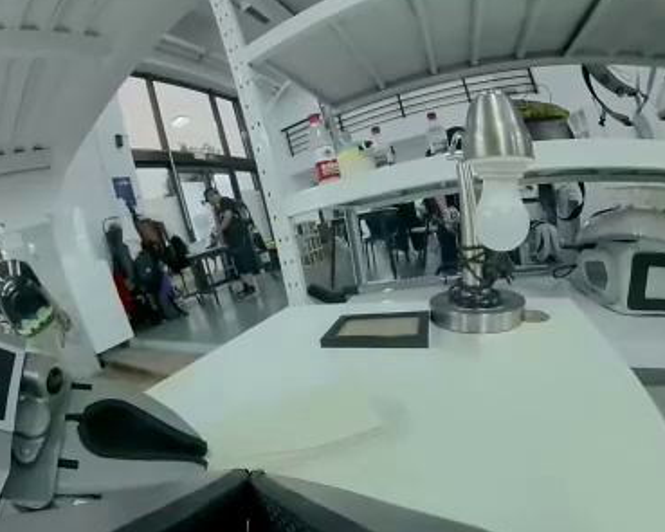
case pixel:
(x=296, y=421)
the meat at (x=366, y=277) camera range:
No meat in view
the surface at (x=215, y=276) depth value:
4.1 m
